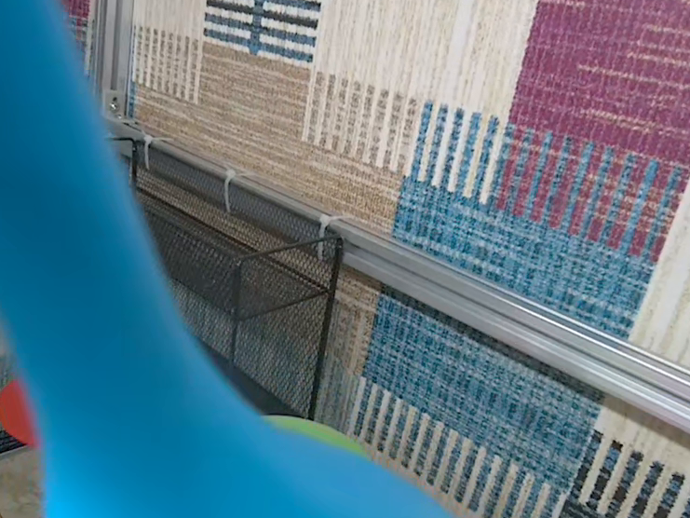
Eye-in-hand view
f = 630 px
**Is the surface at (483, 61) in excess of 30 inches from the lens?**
no

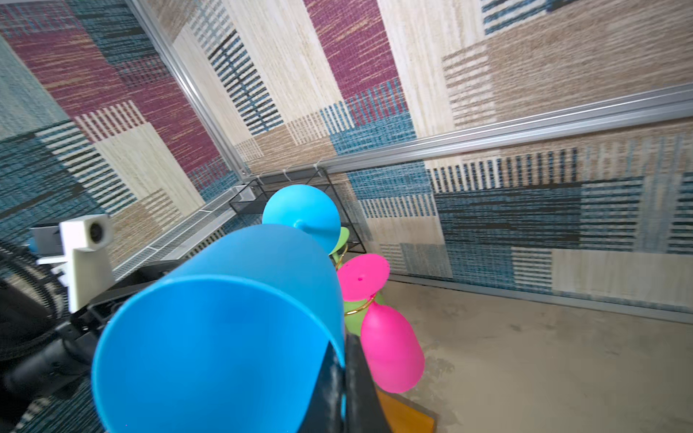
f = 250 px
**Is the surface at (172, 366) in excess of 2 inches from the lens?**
yes

